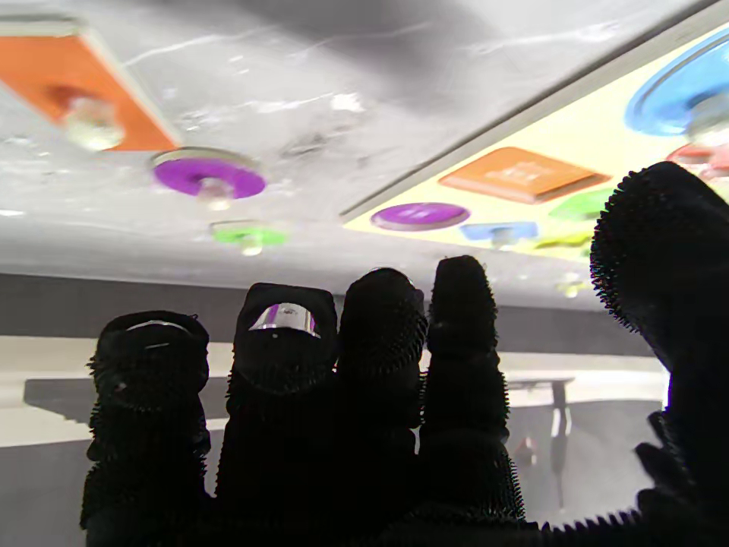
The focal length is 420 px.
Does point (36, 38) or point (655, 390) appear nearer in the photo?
point (36, 38)

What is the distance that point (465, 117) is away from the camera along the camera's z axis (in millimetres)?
127

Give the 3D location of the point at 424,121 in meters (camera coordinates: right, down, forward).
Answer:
(0.018, -0.047, 0.129)

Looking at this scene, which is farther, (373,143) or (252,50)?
(373,143)

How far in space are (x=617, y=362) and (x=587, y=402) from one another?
6.01 inches

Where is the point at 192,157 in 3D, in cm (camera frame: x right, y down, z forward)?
(-6.0, -4.0, 14.3)

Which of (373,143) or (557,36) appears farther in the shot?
(373,143)

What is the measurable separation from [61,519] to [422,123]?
0.479m

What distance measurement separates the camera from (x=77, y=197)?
186 mm

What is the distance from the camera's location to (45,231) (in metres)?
0.239

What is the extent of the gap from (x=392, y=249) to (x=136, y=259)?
7.96 inches

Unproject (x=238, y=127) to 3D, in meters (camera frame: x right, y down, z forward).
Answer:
(-0.039, -0.046, 0.129)

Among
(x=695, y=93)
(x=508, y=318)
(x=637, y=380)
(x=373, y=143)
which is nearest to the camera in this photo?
(x=695, y=93)

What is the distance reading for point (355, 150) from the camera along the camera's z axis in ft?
0.481

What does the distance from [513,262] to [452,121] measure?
0.257m

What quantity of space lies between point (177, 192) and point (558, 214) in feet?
0.592

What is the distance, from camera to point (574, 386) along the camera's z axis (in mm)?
890

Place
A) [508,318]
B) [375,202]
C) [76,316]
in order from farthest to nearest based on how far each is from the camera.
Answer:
[508,318] → [76,316] → [375,202]

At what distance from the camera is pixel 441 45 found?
0.314 ft

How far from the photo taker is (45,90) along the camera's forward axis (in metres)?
0.102

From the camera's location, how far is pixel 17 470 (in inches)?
14.17

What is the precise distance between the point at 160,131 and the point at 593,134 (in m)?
0.132

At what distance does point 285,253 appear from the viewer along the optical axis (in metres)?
0.308
